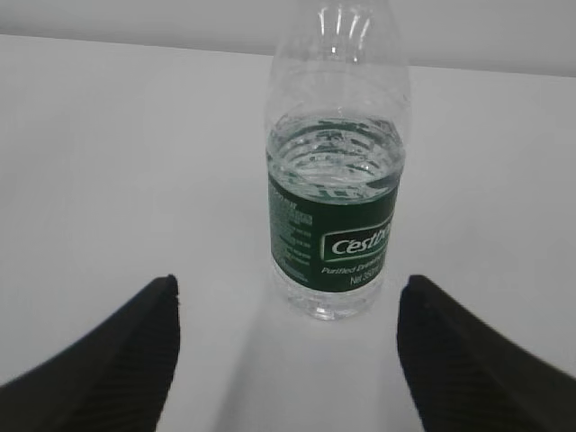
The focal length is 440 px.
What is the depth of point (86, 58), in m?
0.49
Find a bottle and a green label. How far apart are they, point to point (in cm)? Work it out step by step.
Bottle: pixel (337, 117), depth: about 16.3 cm
Green label: pixel (328, 247), depth: about 18.6 cm
Offset in the image plane: about 5.0 cm
Depth offset = 18.6 - 16.3 = 2.3 cm
Distance = sqrt(offset in the image plane^2 + depth offset^2) = sqrt(5.0^2 + 2.3^2) = 5.5 cm
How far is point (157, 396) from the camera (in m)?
0.10
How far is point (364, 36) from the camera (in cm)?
46.6
